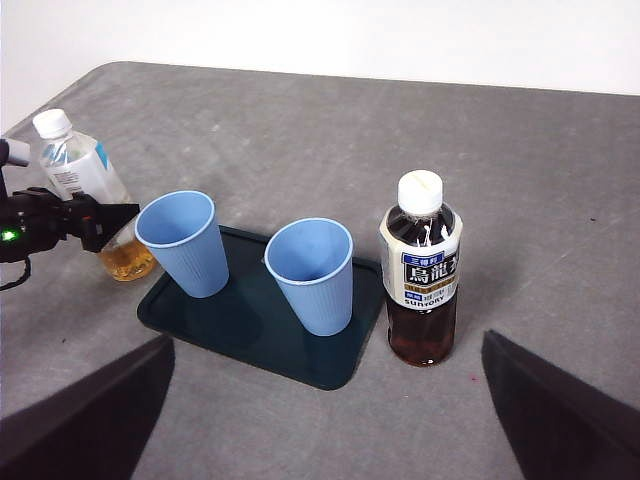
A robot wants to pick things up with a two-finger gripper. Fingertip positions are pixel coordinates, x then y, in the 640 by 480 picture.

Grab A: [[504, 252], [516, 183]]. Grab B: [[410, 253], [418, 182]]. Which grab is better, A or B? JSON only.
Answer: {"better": "B", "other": "misses"}

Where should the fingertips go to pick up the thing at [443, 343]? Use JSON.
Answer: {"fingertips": [[370, 203], [476, 223]]}

